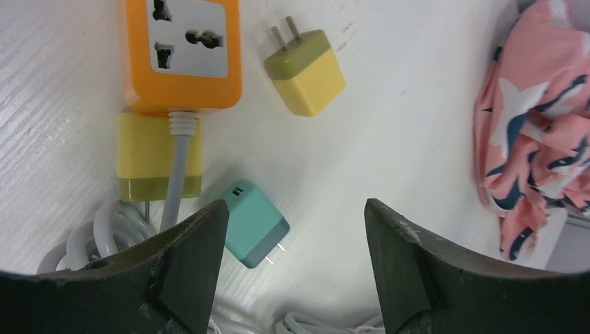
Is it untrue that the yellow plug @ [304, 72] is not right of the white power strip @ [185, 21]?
yes
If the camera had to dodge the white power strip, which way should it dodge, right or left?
right
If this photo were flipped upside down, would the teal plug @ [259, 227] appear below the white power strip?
no
